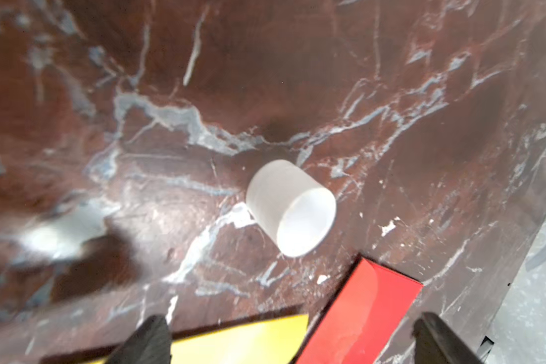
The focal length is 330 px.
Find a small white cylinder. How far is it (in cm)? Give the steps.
Pixel: (292, 204)
Endpoints: (251, 180), (324, 236)
Apparent span = √((324 - 251)² + (236 - 180)²) = 92 px
Real span ≈ 3.0 cm
Distance from the camera = focal length · real span / apparent span = 330 · 3.0 / 92 = 10.8 cm
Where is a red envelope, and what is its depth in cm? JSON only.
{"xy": [348, 340], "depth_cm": 20.2}
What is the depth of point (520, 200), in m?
0.351
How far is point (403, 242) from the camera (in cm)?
21.3
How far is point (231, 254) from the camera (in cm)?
12.5
